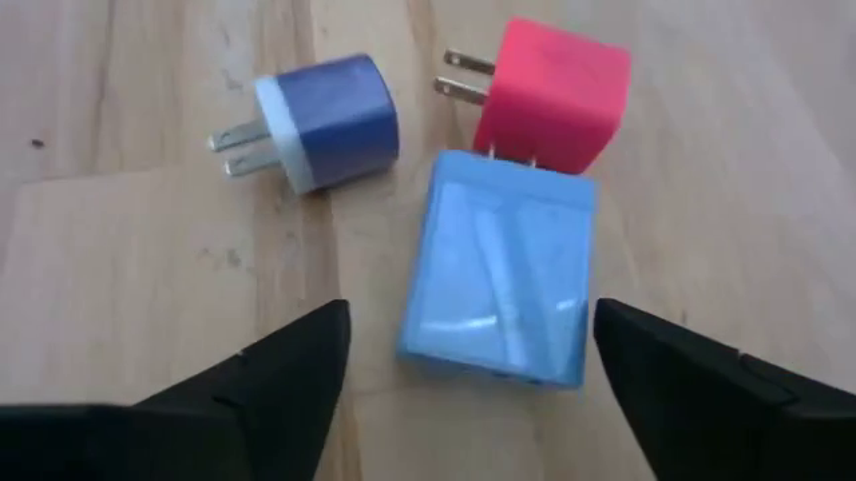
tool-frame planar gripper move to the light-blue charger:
right by 0.2 inches, up by 0.3 inches
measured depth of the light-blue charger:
4.0 inches
